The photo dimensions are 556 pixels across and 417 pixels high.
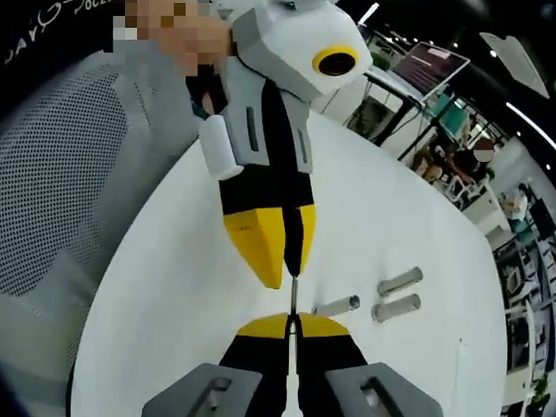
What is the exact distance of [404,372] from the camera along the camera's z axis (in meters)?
0.18

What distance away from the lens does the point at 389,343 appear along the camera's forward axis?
20.4 cm

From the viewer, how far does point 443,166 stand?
63.39 inches

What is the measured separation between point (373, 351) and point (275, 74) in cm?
29.0

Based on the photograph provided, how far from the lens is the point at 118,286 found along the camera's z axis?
14.7cm

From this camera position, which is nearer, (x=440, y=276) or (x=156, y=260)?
(x=156, y=260)

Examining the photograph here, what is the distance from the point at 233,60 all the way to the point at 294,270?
0.13 meters

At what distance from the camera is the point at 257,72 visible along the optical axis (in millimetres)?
104

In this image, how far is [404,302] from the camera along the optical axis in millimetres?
186

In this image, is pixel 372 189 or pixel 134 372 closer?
pixel 134 372

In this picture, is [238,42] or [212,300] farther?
[212,300]

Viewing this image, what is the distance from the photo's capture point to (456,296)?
0.31 meters

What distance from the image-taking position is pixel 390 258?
0.955 feet

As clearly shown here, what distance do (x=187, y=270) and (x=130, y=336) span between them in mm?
88

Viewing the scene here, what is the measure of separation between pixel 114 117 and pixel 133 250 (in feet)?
0.56

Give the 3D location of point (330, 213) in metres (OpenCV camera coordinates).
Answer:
(0.075, 0.007, 0.297)

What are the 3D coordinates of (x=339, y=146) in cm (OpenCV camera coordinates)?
(13.0, -13.4, 42.8)
